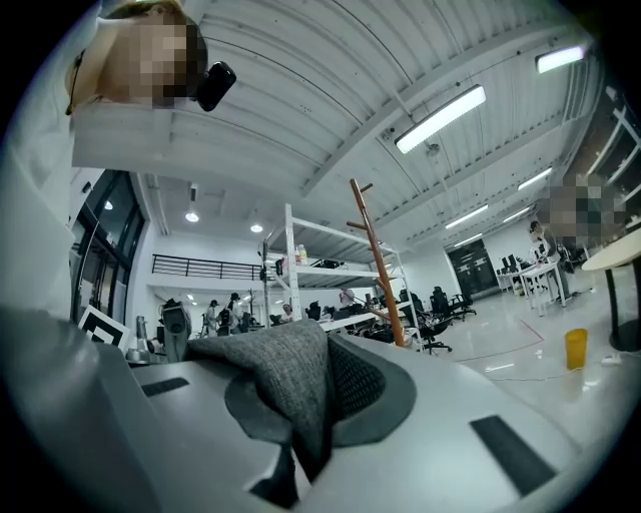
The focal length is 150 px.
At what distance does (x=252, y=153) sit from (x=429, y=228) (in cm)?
478.4

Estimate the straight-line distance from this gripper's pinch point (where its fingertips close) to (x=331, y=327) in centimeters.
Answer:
99.5

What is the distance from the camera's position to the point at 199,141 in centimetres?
114.7

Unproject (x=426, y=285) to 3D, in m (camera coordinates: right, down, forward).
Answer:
(3.663, 0.990, 4.708)

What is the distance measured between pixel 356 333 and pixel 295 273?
6.513ft

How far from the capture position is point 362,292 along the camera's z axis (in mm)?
5778

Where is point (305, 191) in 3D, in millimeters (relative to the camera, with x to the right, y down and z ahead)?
(-244, -949, 2087)

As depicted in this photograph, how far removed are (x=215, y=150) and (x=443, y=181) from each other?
342.9 centimetres

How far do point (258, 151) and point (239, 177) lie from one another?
474 millimetres

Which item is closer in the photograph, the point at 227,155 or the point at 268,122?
the point at 268,122

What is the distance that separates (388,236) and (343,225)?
1.608 metres

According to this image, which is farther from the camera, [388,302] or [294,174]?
[294,174]

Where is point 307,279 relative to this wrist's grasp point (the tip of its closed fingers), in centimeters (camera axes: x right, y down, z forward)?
(-12.7, 14.6, 124.9)

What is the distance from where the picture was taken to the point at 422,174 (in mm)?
2148

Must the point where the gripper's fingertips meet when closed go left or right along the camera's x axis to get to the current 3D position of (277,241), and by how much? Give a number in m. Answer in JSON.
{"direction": "left", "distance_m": 0.437}

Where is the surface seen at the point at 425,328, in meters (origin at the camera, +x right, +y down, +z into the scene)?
(1.744, 1.211, 2.150)

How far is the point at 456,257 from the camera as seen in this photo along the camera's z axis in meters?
4.334

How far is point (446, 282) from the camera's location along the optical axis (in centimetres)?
423.5

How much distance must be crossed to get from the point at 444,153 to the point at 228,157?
3053 millimetres

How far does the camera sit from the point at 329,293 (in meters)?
4.329

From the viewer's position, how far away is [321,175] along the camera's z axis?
1.843 m

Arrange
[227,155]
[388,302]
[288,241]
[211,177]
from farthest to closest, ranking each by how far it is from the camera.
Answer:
[211,177] → [227,155] → [288,241] → [388,302]

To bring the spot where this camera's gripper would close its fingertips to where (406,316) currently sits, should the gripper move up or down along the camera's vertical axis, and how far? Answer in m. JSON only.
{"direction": "down", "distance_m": 1.095}

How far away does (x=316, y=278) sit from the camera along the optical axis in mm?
1368

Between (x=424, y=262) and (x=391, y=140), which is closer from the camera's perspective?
(x=391, y=140)

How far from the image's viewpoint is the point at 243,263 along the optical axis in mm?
4349

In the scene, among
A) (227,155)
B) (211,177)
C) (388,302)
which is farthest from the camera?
(211,177)
